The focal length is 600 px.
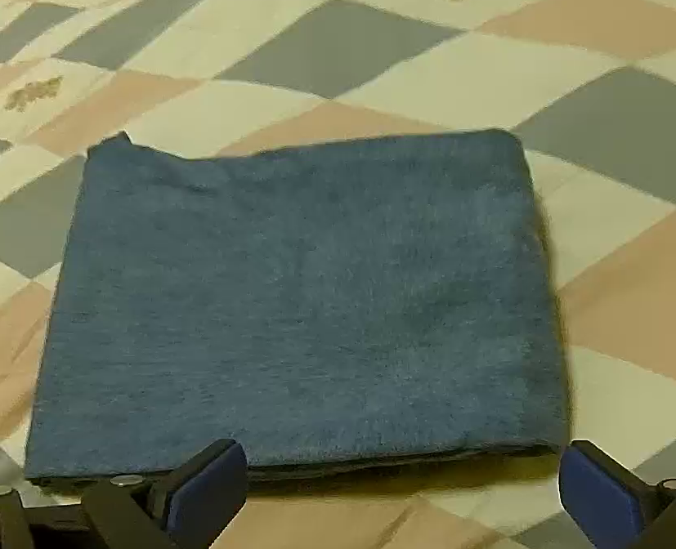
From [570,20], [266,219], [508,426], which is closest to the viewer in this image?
[508,426]

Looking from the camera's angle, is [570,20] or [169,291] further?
[570,20]

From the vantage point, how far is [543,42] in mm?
473

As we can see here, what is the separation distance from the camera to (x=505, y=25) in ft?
1.623

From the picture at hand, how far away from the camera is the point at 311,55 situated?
1.733 ft

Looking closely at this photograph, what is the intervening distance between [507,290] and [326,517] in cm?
15.7

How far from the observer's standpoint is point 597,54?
451 mm

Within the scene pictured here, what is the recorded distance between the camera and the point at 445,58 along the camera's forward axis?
1.596 ft

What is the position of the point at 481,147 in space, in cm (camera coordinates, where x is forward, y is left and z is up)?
(36.4, -8.7, 7.9)

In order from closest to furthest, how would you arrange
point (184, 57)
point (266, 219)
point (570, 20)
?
point (266, 219) → point (570, 20) → point (184, 57)

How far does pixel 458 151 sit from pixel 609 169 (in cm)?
11.5

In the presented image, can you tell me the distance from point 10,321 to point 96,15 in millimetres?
460

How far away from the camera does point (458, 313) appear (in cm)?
32.0

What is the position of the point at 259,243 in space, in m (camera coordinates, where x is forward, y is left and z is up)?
(0.385, 0.050, 0.020)

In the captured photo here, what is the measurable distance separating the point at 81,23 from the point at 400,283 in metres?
0.626

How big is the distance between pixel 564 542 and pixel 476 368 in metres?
0.102

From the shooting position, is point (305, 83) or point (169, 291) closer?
point (169, 291)

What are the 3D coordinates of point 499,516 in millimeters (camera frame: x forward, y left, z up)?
(289, -82, -124)

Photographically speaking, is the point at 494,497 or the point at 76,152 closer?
the point at 494,497

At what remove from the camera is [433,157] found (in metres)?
0.368

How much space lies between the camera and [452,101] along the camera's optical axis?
0.457 m

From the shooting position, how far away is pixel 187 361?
365 mm

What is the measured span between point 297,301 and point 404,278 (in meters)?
0.064
